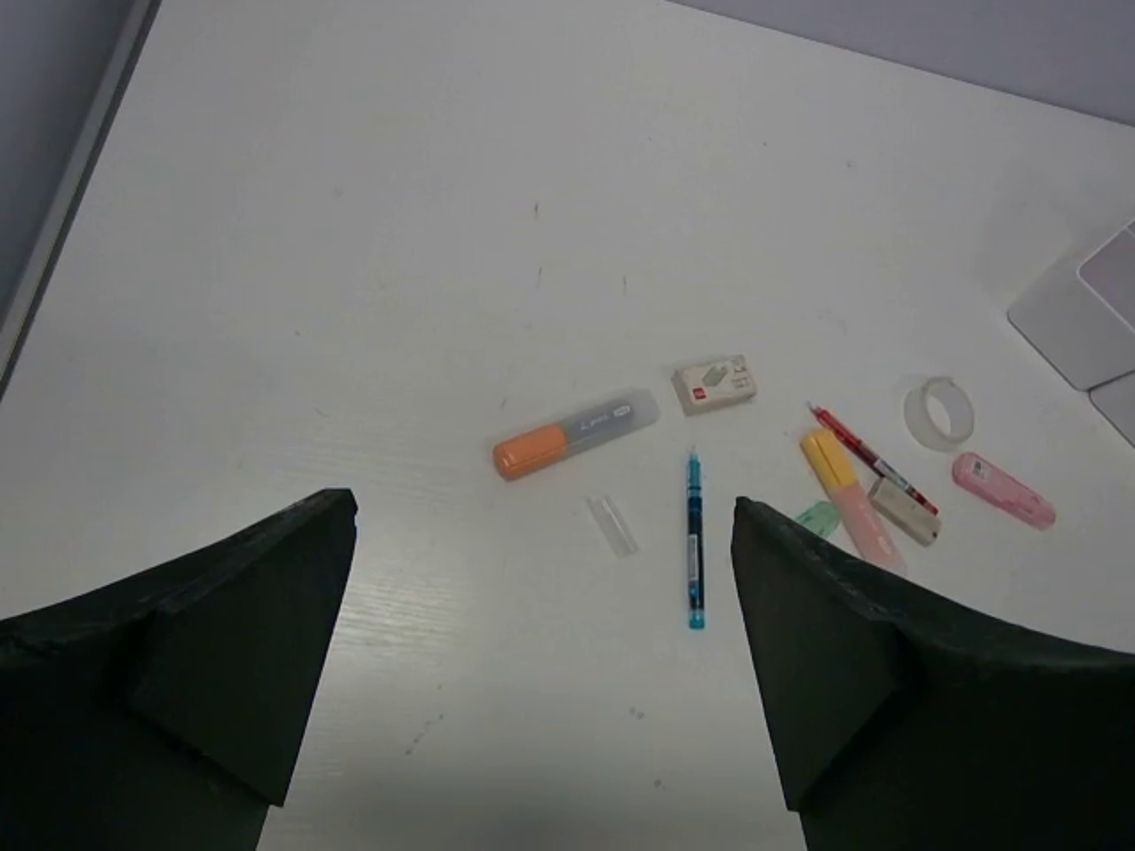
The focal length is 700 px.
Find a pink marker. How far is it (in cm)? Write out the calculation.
Pixel: (976, 474)
Opposite edges: (954, 462), (1055, 522)
Apparent size = √((1055 - 954)² + (522 - 462)²) = 117 px
True size ≈ 9.1 cm
Depth = focal length × true size / apparent size = 700 × 9.1 / 117 = 54.4 cm
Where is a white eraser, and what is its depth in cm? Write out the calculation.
Pixel: (712, 385)
Opposite edges: (677, 395), (750, 374)
Apparent size = √((750 - 677)² + (395 - 374)²) = 76 px
True size ≈ 5.6 cm
Depth = focal length × true size / apparent size = 700 × 5.6 / 76 = 51.6 cm
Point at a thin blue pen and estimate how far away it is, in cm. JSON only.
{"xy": [696, 559], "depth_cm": 45.1}
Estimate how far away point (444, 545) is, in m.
0.424
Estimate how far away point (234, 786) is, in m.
0.098
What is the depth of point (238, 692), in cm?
9.8
